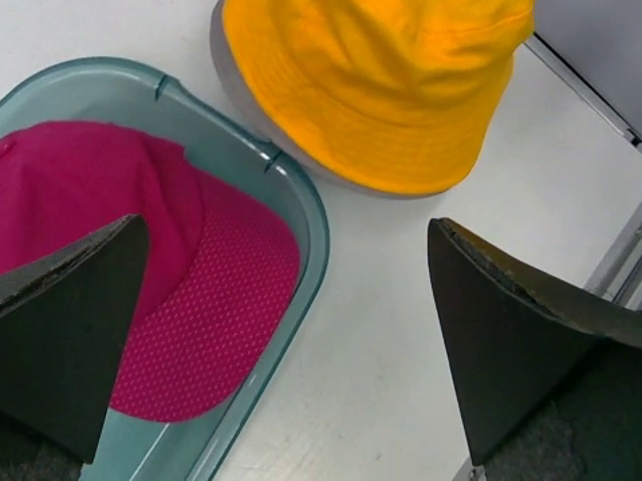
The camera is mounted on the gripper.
Query: If the magenta hat were pushed farther away from the gripper in the camera view, which side of the gripper would it end up on, left or right?
Result: left
Query: If a right-to-left scan line sweeps across the photo, does it pass the gripper after or before the magenta hat?
Result: before
Query: Would shoving the tray @ 119,91 rightward bring it closer to the middle of the picture?
Result: yes
